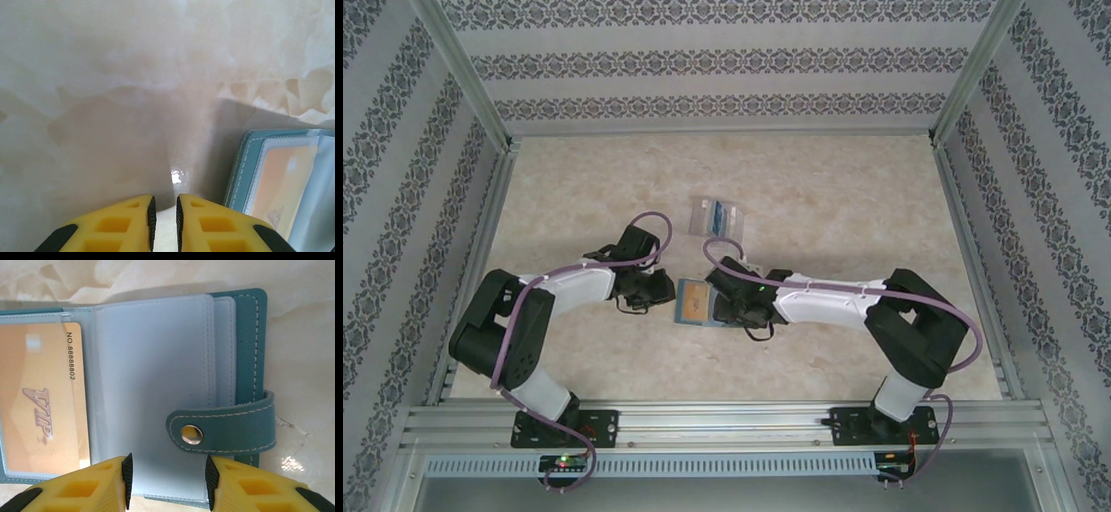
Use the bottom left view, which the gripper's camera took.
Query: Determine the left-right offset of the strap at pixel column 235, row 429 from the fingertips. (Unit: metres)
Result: right 0.026 m
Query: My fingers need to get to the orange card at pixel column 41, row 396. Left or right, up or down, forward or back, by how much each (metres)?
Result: left 0.071 m, then up 0.018 m, then forward 0.033 m
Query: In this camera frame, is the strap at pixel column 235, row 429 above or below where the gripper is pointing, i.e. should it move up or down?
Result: up
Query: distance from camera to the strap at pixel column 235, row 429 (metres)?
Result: ~0.079 m
